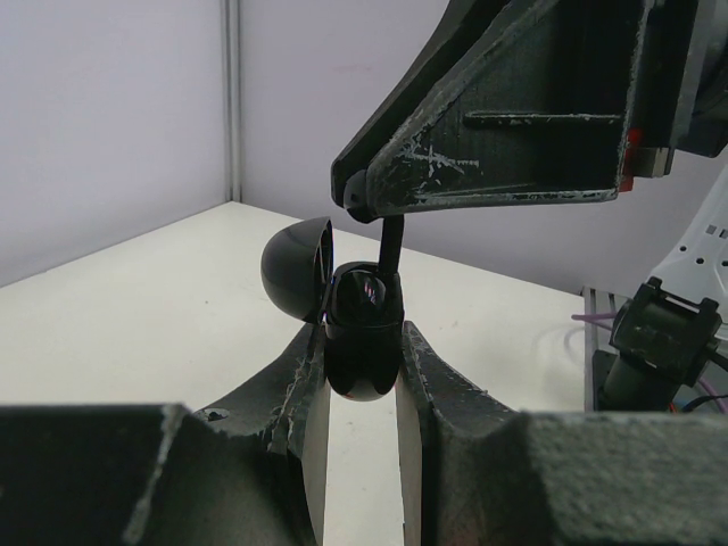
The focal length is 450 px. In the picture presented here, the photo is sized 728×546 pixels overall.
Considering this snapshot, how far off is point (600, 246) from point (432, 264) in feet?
0.90

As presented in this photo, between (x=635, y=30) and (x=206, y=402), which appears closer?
(x=635, y=30)

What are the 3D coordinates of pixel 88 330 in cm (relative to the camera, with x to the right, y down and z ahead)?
(-31.7, 6.1, 50.6)

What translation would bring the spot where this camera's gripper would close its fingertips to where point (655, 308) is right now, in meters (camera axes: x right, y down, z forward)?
(0.275, 0.012, 0.268)

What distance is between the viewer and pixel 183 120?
0.79 m

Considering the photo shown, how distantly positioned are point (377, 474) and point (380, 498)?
23 millimetres

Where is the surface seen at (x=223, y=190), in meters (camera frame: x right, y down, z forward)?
(-0.298, -0.184, 0.942)

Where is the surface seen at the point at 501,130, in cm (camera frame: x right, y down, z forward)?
(3.8, -4.1, 12.3)

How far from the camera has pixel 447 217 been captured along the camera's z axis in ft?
2.65

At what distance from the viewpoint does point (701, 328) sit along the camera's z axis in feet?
1.30

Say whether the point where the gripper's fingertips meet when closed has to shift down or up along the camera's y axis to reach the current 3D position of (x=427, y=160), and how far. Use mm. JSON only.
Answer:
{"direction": "up", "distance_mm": 49}

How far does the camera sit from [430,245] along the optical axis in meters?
0.84

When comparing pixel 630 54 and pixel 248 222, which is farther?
pixel 248 222

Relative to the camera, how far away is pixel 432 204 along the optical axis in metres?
0.12

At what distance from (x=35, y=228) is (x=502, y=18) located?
69.5 centimetres

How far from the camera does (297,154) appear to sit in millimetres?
876

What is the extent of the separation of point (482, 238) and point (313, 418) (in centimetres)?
74.1

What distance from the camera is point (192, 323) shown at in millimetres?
539

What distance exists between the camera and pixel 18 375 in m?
0.43

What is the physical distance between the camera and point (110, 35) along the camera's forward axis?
629 millimetres

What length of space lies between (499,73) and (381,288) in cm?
6.6

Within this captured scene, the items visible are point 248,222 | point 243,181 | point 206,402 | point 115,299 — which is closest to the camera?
point 206,402

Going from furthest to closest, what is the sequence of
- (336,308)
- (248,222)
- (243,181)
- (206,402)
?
1. (243,181)
2. (248,222)
3. (206,402)
4. (336,308)

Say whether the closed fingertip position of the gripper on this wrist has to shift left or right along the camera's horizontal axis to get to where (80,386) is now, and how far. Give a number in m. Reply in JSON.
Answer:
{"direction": "left", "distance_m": 0.277}

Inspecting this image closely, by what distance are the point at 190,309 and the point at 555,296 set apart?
54.2 cm

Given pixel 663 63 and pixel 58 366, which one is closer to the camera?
pixel 663 63

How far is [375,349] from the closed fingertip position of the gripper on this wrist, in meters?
0.04
